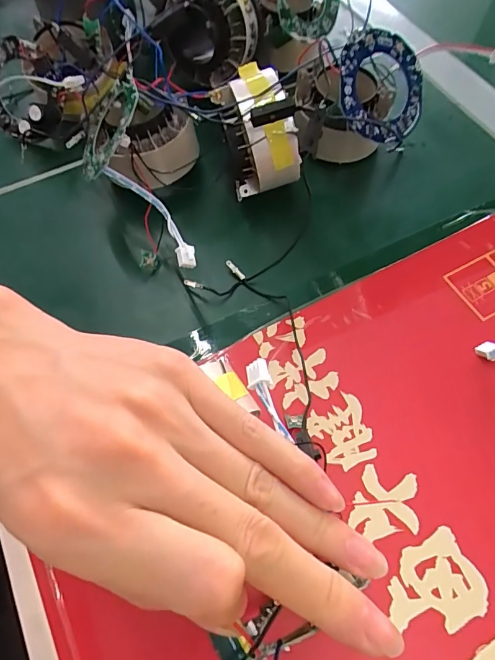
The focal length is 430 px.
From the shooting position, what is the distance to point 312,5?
1.082 ft

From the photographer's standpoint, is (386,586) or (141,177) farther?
(141,177)

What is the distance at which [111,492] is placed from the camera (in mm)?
114

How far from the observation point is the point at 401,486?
21.3 centimetres

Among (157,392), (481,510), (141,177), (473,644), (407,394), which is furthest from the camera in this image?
(141,177)

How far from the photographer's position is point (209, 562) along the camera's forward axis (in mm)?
109

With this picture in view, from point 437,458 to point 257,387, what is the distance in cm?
11.9

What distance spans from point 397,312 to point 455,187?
11.4cm

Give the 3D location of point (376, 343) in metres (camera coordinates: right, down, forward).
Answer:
(0.075, 0.008, 0.247)

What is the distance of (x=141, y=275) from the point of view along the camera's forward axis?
292mm

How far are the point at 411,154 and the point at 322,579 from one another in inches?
11.62

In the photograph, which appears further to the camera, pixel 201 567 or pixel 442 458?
pixel 442 458

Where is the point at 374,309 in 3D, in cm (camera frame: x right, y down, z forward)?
(7.6, -1.2, 25.7)

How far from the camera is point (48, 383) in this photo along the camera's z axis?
13.7 cm

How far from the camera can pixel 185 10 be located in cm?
27.7

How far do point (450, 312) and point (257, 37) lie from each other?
0.799 ft

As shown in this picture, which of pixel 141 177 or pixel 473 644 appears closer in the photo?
pixel 473 644

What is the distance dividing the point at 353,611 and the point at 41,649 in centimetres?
14.7

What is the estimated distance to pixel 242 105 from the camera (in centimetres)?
24.0

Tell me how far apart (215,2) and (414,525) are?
13.48 inches

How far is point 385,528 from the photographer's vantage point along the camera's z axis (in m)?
0.205

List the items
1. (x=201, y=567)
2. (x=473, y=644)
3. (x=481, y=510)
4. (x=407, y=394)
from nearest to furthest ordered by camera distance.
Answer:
(x=201, y=567)
(x=473, y=644)
(x=481, y=510)
(x=407, y=394)

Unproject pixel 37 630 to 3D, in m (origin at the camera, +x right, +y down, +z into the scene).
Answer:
(-0.093, 0.133, 0.190)
